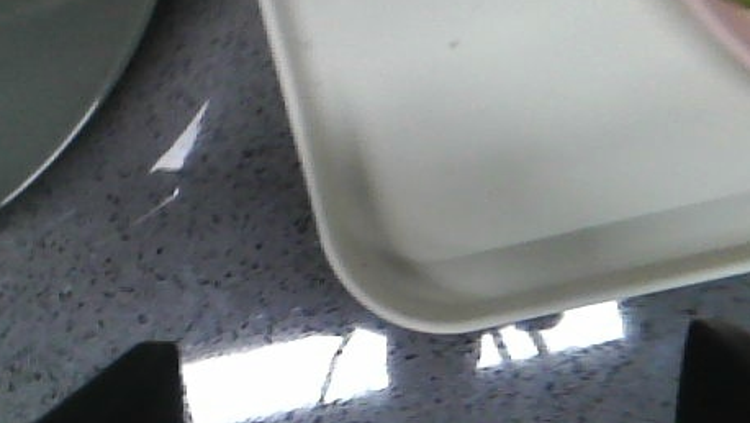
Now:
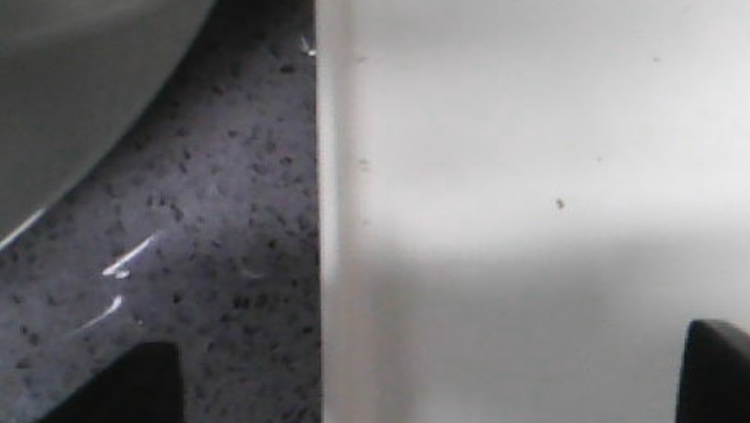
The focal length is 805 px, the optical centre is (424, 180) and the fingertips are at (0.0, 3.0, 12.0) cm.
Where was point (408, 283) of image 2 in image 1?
[359, 121]
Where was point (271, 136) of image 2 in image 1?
[241, 38]
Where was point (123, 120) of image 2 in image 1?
[130, 40]
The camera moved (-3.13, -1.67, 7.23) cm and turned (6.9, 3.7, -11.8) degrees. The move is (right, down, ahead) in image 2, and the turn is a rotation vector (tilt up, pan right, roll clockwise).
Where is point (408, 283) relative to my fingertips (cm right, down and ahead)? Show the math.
In image 1: (359, 121)
Lens distortion: small
With the camera's turn undone = (359, 121) rotated by (-6.9, -3.7, 11.8) degrees = (310, 200)
Parallax in x = 310 - 408 = -98 px
Pixels from centre = 310 - 424 = -114 px
Depth = (focal length × move right - pixels from centre × move ahead) / parallax = (805 × (-3.13) - (-114) × 7.23) / (-98) = (-2519.65 - (-824.22)) / (-98) = -1695.43 / (-98) = 17.3 cm
Right of the camera = (x - centre x) × depth / focal length = (408 - 424) × 17.3 / 805 = -0.3 cm
Down from the camera = (y - centre y) × depth / focal length = (283 - 180) × 17.3 / 805 = 2.2 cm
Offset = (right, down, depth) - fingertips = (-0.3, 2.2, 17.3) - (0.0, 3.0, 12.0) = (-0.3, -0.8, 5.3) cm
Between the fingers? no
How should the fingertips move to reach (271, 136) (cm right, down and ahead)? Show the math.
In image 1: (241, 38)
Lens distortion: small
With the camera's turn undone = (241, 38) rotated by (-6.9, -3.7, 11.8) degrees = (212, 95)
Parallax in x = 212 - 271 = -59 px
Pixels from centre = 212 - 424 = -212 px
Depth = (focal length × move right - pixels from centre × move ahead) / parallax = (805 × (-3.13) - (-212) × 7.23) / (-59) = (-2519.65 - (-1532.76)) / (-59) = -986.89 / (-59) = 16.7 cm
Right of the camera = (x - centre x) × depth / focal length = (271 - 424) × 16.7 / 805 = -3.2 cm
Down from the camera = (y - centre y) × depth / focal length = (136 - 180) × 16.7 / 805 = -0.9 cm
Offset = (right, down, depth) - fingertips = (-3.2, -0.9, 16.7) - (0.0, 3.0, 12.0) = (-3.2, -3.9, 4.7) cm
Between the fingers? no
